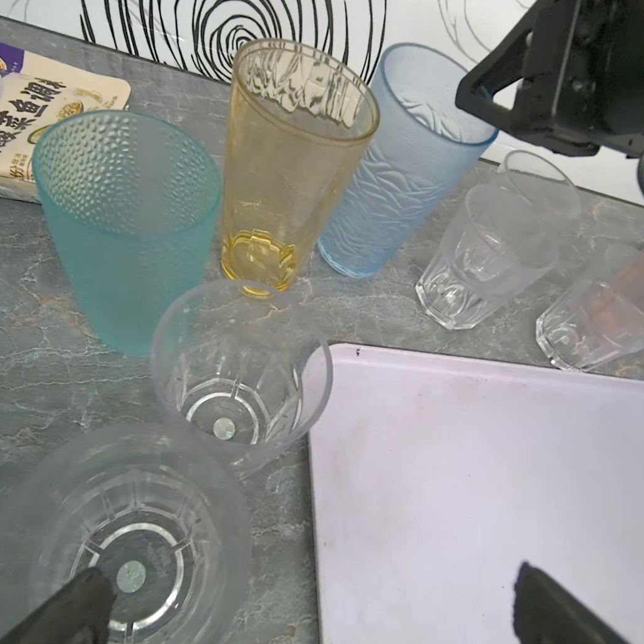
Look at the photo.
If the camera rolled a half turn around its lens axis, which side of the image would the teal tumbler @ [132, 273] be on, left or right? right
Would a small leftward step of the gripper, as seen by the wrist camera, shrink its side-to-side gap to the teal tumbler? yes
